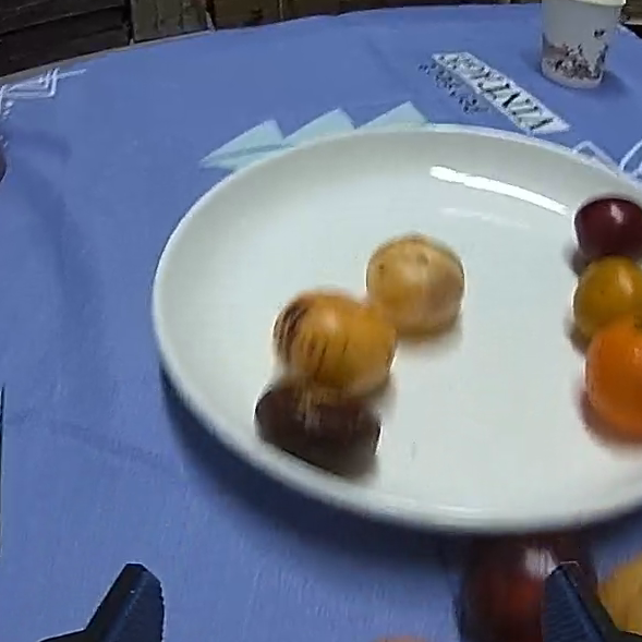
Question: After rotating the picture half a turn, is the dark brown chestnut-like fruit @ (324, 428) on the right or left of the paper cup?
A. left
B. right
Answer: B

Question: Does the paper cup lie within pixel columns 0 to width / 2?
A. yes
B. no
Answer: B

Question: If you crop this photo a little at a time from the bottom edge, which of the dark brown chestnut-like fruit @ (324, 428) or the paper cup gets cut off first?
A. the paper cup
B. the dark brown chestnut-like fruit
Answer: B

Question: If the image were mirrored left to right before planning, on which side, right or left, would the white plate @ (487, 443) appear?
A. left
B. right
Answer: A

